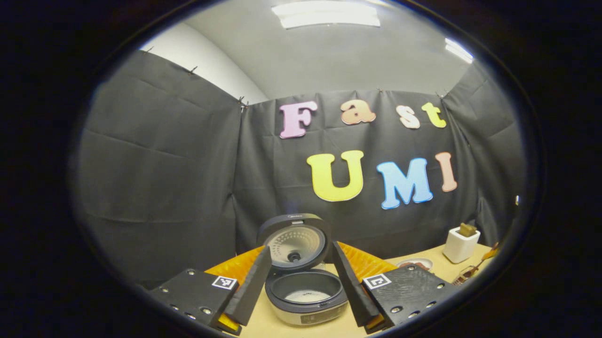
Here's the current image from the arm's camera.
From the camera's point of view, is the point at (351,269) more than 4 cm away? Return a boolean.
True

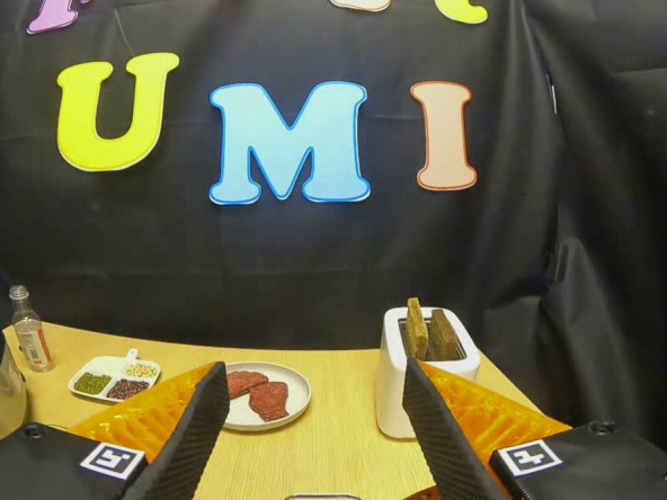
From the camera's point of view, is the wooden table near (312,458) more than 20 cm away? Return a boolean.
True

